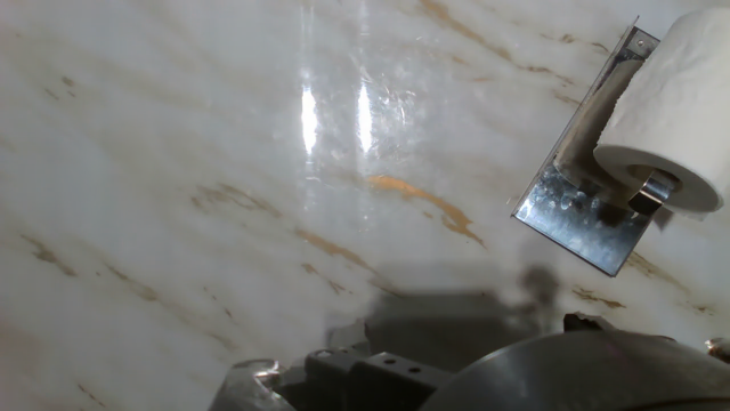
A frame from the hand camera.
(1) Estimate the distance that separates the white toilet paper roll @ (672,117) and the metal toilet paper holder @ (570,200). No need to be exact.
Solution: They're about 5 in apart.
